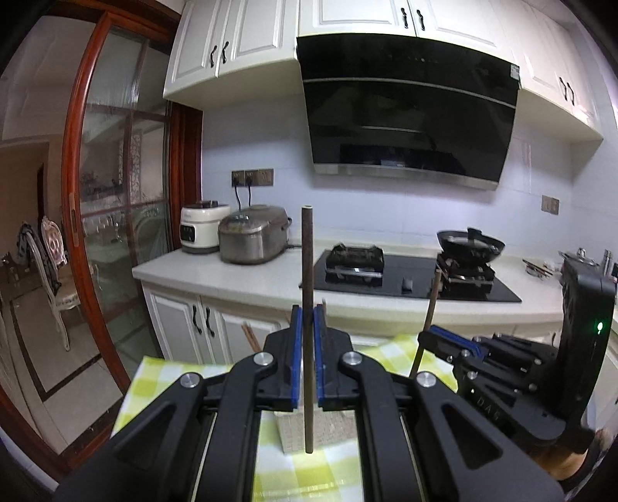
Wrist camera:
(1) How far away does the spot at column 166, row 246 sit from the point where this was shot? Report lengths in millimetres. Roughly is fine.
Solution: 1305 millimetres.
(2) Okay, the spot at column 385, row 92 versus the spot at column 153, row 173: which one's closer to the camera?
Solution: The spot at column 385, row 92.
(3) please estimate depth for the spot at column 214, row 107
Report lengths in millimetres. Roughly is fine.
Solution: 1164 millimetres.
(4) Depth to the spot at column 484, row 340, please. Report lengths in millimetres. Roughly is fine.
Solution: 149 millimetres.
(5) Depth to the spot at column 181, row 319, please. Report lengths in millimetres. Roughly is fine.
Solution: 876 millimetres.
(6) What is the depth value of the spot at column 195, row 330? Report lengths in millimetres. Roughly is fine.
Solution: 869 millimetres.
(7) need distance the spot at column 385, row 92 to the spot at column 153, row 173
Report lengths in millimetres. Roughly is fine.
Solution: 1246 millimetres.
